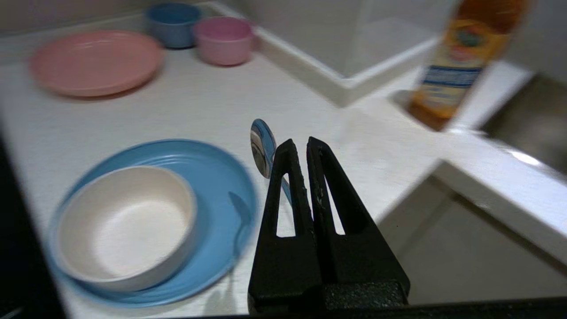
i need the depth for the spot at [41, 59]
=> 18.9 inches
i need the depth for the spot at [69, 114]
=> 17.1 inches
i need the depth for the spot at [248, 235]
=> 12.1 inches
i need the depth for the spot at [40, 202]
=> 12.9 inches
